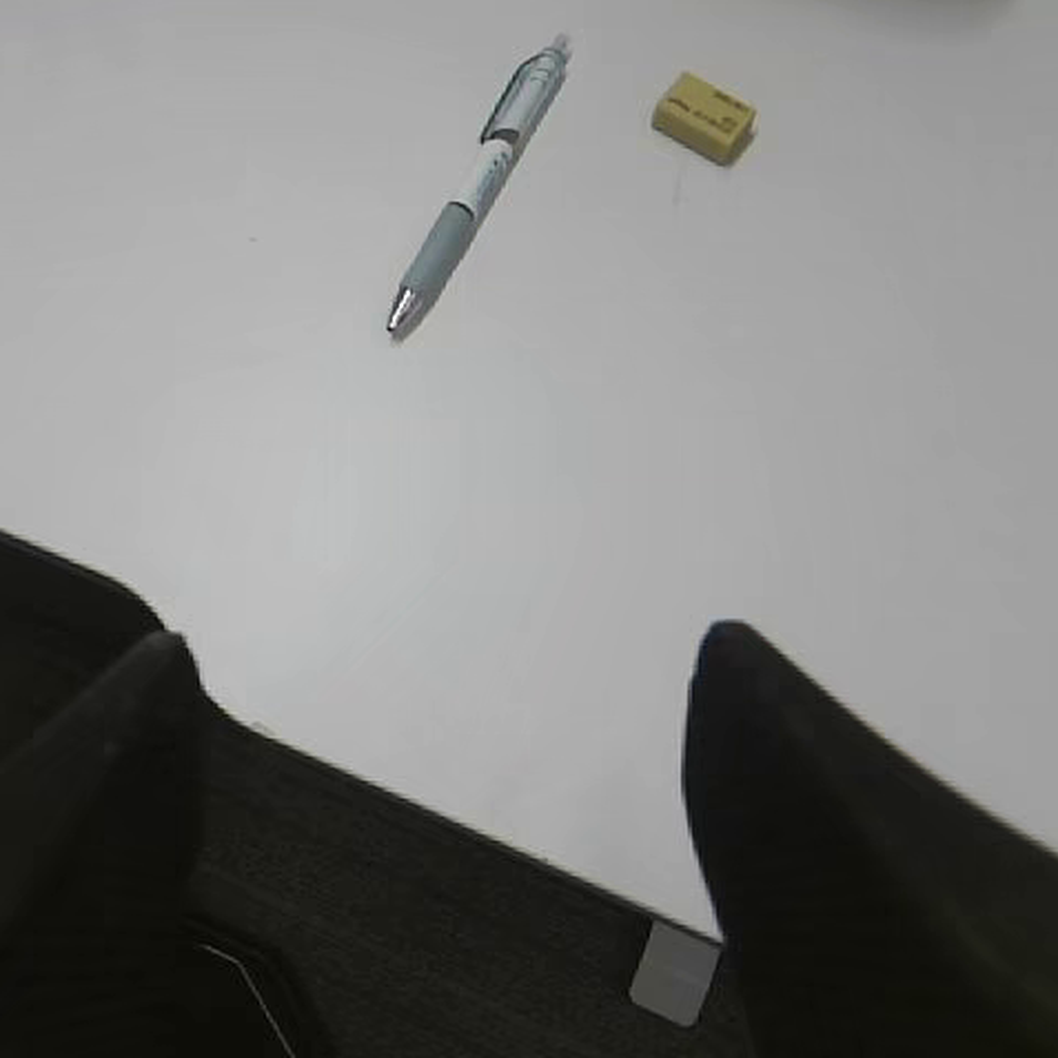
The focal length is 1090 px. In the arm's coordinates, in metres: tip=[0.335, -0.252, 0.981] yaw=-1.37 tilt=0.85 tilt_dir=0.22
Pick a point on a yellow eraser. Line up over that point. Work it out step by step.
Yellow eraser: at (697, 114)
Going straight down, the gripper lands at: (460, 943)
Offset right in the image ≈ 0.091 m
Offset up in the image ≈ 0.257 m
Image right, in the arm's axes = (cos(yaw), sin(yaw)) = (cos(-1.37), sin(-1.37)) = (0.199, -0.980)
Image up, in the arm's axes = (-sin(yaw), cos(yaw)) = (0.980, 0.199)
Move = offset right × image right + offset up × image up = 0.091 × (0.199, -0.980) + 0.257 × (0.980, 0.199) = (0.270, -0.038) m
New position = tip + move = (0.335, -0.252) + (0.270, -0.038) = (0.605, -0.290) m
Distance to move = √(0.270² + (-0.038)²) = 0.273 m
Already lined up (within 0.02 m)? 0.273 ≥ 0.02, so no
